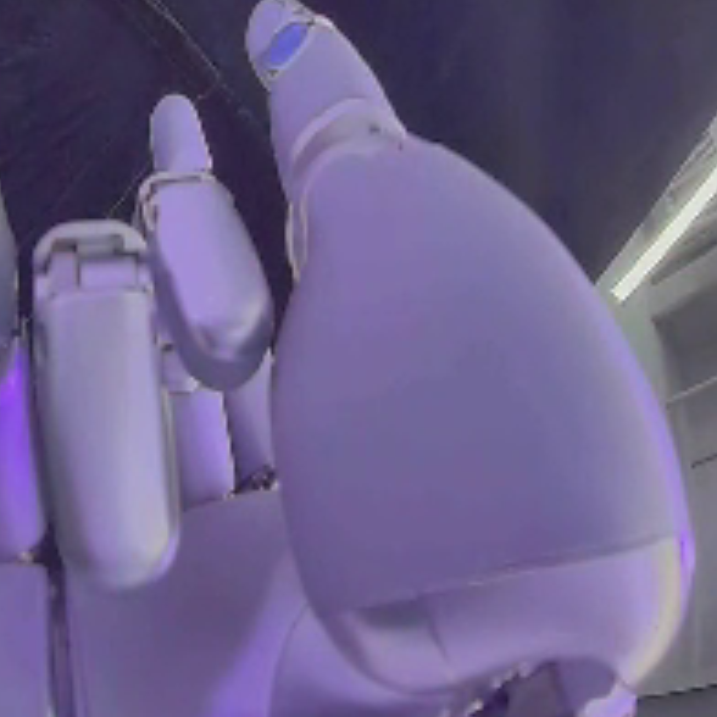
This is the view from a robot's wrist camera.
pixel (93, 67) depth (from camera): 0.647 m
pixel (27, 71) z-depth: 0.571 m
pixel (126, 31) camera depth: 0.669 m
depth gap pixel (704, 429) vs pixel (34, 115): 1.687 m
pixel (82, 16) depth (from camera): 0.612 m
